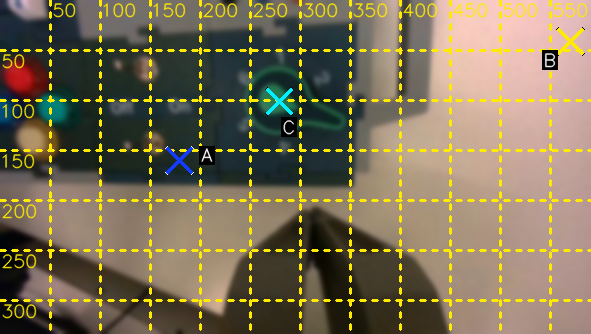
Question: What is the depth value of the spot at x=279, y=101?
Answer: 18 cm

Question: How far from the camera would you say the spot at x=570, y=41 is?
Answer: 25 cm

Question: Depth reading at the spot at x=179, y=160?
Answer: 22 cm

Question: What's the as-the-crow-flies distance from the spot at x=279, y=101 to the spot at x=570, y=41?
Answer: 26 cm

